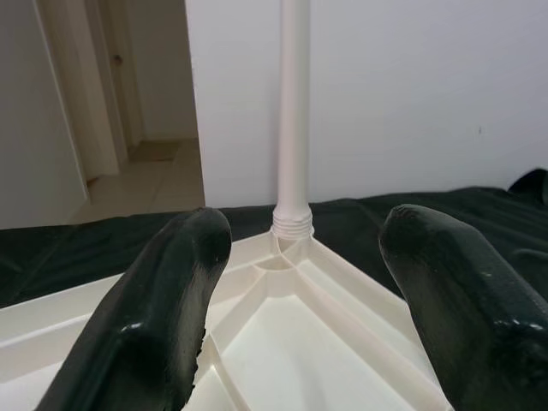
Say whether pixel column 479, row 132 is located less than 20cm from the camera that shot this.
No
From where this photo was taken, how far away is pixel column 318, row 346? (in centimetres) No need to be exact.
29
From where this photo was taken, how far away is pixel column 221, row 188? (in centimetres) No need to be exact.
49
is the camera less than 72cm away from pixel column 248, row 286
Yes
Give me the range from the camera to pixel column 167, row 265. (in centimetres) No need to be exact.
7
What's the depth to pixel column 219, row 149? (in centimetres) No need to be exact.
47
